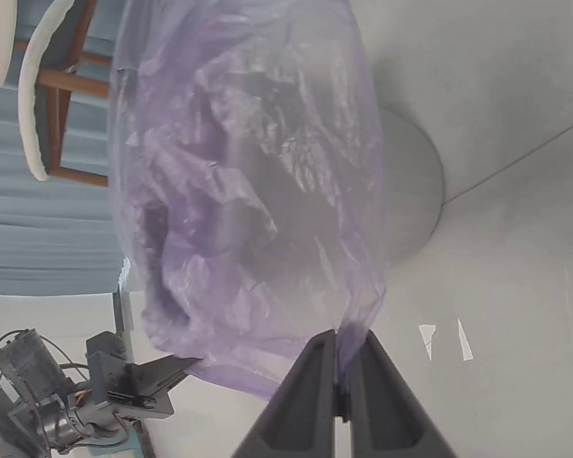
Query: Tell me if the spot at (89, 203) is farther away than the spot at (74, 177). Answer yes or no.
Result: Yes
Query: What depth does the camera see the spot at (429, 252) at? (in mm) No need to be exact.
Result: 297mm
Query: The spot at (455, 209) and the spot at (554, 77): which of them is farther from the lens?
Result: The spot at (455, 209)
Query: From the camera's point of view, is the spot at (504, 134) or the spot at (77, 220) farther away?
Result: The spot at (77, 220)
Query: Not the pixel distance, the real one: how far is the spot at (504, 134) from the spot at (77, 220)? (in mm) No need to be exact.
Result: 2031mm
